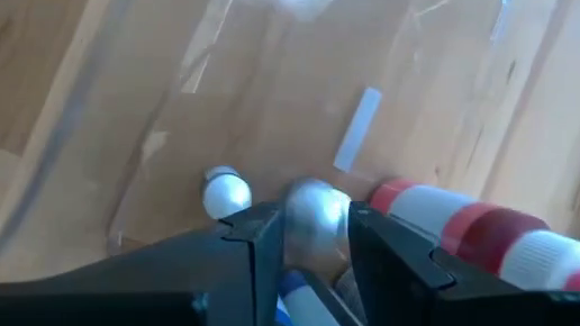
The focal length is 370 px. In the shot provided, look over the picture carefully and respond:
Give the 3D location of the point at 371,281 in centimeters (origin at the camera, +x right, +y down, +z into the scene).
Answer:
(1.9, 2.7, 8.5)

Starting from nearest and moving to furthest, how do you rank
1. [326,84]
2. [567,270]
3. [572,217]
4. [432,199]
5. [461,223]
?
[567,270] < [461,223] < [432,199] < [326,84] < [572,217]

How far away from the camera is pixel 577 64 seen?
220mm

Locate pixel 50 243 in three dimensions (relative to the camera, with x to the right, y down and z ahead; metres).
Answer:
(-0.103, 0.034, 0.155)

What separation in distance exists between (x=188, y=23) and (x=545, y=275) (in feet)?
0.525

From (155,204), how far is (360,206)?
0.335 feet

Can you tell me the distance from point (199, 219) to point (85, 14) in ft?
0.330

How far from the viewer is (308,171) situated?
18.3cm

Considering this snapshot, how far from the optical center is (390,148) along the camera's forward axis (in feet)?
0.634

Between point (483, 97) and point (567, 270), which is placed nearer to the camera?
point (567, 270)

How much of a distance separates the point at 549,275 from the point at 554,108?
15.8cm

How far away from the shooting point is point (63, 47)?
14.8cm

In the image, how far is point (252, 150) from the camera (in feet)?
0.570

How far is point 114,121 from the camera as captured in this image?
0.513ft

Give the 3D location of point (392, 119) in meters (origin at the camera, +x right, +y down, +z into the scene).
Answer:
(0.054, -0.023, 0.192)

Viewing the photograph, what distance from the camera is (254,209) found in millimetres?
99

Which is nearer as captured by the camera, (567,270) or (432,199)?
(567,270)

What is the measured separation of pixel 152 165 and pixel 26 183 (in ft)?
0.165

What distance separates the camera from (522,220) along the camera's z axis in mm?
122

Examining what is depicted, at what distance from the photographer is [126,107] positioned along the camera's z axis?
0.157 metres

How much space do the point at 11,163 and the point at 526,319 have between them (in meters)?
0.177

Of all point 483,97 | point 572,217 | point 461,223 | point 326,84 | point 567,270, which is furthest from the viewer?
point 572,217

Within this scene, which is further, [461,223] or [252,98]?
[252,98]
